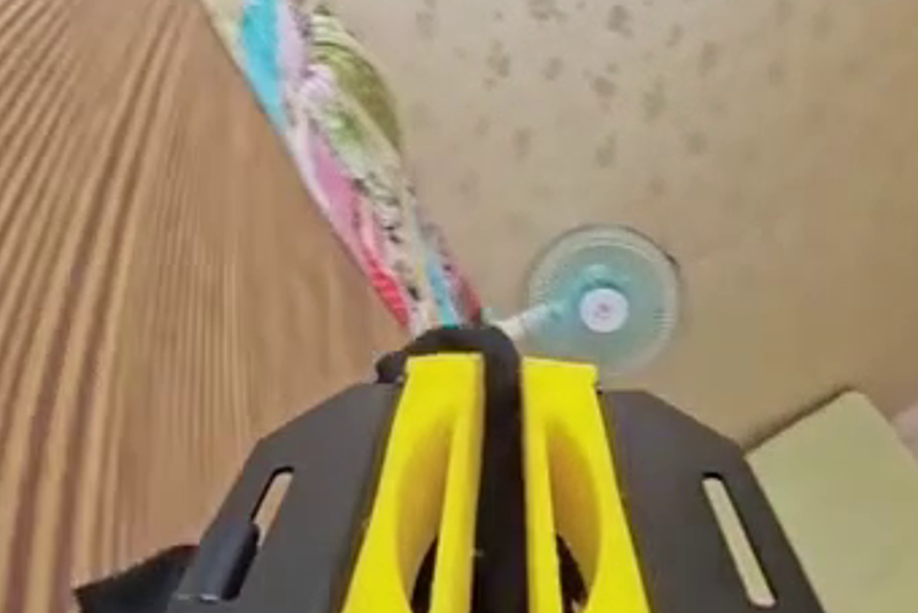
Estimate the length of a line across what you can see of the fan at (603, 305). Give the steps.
True size ≈ 47.5 cm
Edges: (535, 263), (668, 345)
Size in the image = √((668 − 535)² + (345 − 263)²) = 156 px
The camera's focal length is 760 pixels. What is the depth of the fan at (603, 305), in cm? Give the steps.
Depth = focal length × true size / size in the image = 760 × 47.5 / 156 = 231.4 cm
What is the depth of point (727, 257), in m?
2.817
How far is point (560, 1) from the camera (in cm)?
204.6
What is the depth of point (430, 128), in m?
2.212
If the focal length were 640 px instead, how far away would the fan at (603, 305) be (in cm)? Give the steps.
Depth = focal length × true size / size in the image = 640 × 47.5 / 156 = 194.9 cm
